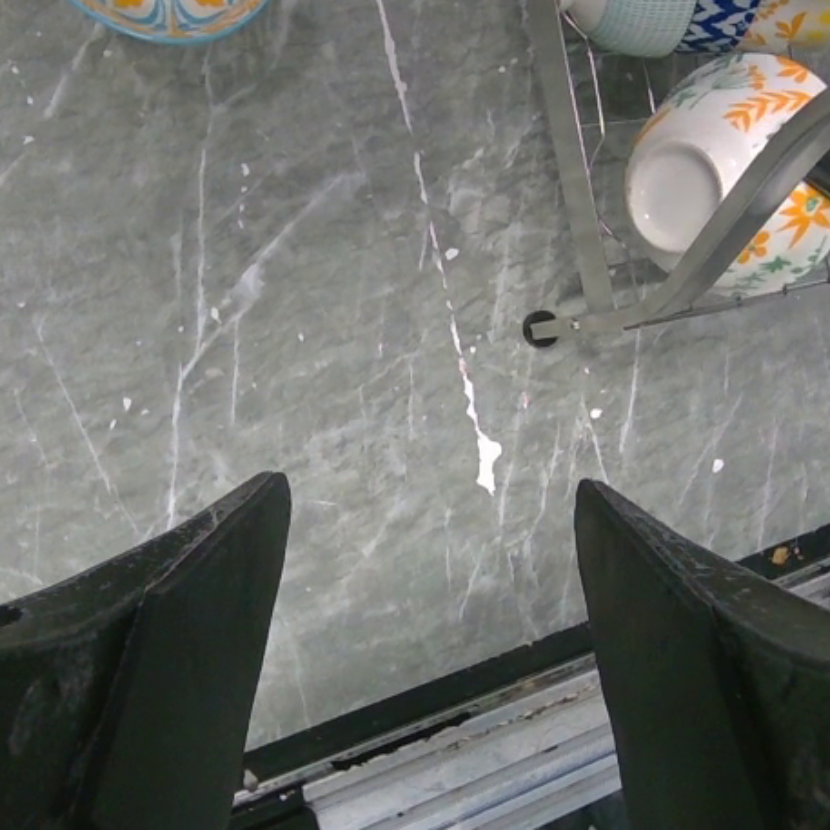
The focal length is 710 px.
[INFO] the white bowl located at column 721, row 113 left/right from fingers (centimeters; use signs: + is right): 13
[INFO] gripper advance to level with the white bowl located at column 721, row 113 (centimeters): 23
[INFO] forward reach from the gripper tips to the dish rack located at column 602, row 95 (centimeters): 37
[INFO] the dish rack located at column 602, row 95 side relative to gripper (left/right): right
